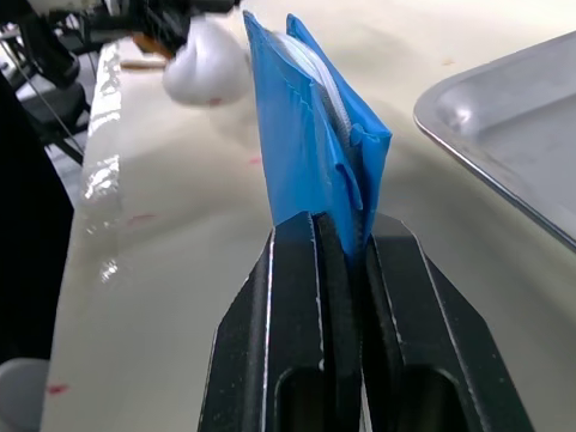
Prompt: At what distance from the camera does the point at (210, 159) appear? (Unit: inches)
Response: about 12.6 inches

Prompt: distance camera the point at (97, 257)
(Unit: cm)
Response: about 26.2 centimeters

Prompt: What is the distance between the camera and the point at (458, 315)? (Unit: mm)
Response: about 65 millimeters

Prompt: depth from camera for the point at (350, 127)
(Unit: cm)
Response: about 8.3 centimeters

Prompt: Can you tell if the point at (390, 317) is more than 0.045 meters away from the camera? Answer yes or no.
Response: yes

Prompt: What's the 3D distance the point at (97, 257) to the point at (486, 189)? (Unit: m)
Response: about 0.207 meters

